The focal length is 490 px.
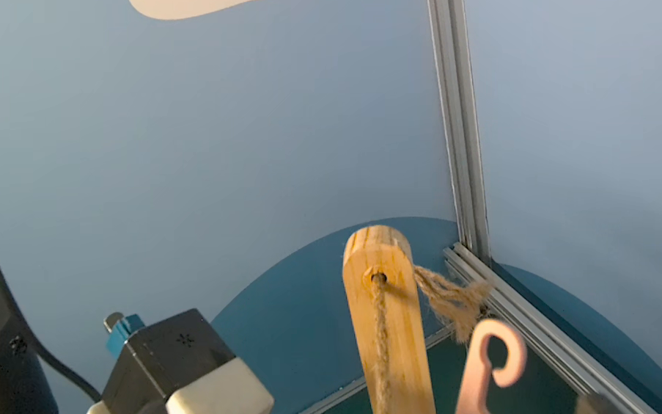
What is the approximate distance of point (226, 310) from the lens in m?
0.633

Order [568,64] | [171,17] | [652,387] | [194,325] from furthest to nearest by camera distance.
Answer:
[652,387]
[171,17]
[568,64]
[194,325]

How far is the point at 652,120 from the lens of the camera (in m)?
0.395

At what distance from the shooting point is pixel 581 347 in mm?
559

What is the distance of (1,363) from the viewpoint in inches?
7.71

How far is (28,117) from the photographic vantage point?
47.5 cm

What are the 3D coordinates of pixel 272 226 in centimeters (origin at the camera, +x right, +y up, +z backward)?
(-6.9, -1.8, -61.2)

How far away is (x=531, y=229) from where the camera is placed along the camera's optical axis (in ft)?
1.973

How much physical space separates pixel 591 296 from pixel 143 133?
1.695ft

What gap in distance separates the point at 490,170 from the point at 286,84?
0.287 m

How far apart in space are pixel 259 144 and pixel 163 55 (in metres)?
0.134

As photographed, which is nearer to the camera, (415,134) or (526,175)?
(526,175)

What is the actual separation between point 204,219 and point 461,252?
36.7 centimetres

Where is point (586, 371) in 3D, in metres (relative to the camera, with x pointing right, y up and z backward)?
(0.285, -0.167, -0.548)

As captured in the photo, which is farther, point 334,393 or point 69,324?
point 334,393

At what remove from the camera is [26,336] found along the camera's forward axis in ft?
0.685

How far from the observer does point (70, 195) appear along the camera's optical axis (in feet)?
1.691

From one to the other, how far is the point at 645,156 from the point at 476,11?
0.241 m

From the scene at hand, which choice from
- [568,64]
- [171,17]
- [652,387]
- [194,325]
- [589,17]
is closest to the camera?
[194,325]

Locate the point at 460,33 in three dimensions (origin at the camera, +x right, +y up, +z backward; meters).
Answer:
(0.160, 0.200, -0.578)

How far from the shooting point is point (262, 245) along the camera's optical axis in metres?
0.617

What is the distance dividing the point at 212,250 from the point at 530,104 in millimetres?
395

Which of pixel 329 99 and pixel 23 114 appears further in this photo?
pixel 329 99
